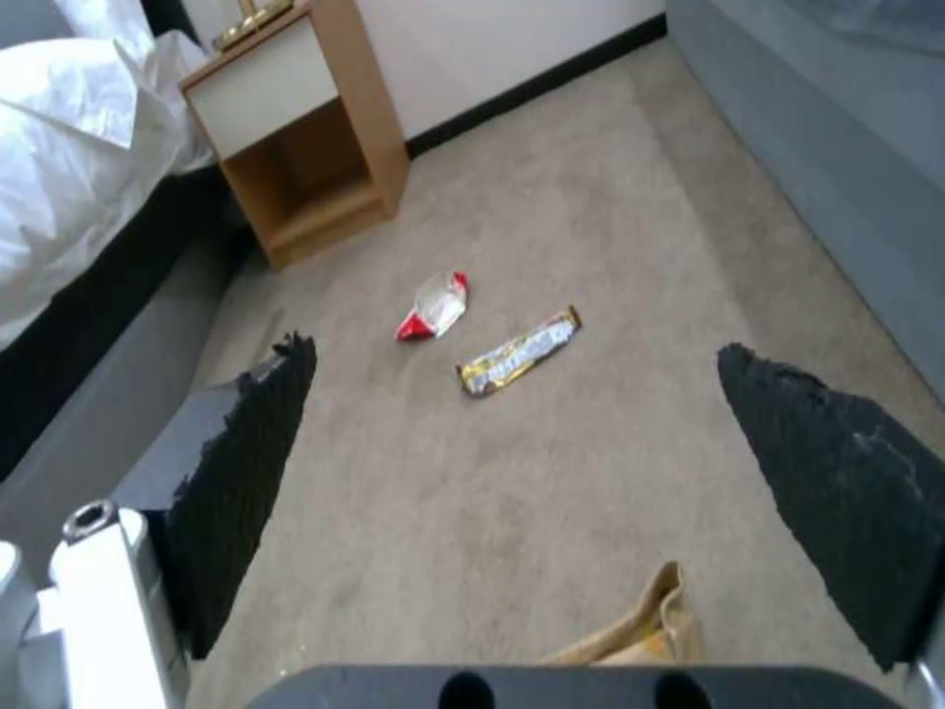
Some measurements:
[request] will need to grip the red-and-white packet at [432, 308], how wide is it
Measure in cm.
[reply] 8.5 centimeters.
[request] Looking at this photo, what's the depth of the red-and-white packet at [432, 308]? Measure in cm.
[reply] 90.9 centimeters.
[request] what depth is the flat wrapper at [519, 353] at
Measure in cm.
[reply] 76.5 centimeters.
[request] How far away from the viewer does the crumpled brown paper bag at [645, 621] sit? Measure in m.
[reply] 0.410 meters.
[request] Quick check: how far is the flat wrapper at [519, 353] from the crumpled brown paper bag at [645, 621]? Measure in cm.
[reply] 40.3 centimeters.
